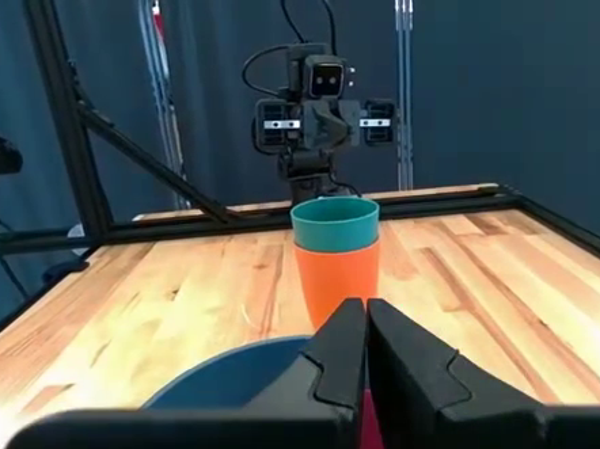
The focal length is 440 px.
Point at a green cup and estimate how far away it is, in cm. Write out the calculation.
Location: (325, 235)
Opposite edges: (292, 224), (378, 224)
Apparent span = 378 - 292 = 86 px
Real span ≈ 7.3 cm
Distance = focal length × real span / apparent span = 440 × 7.3 / 86 = 37.3 cm
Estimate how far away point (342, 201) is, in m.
0.424
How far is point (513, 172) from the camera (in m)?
1.599
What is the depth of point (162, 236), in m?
0.749
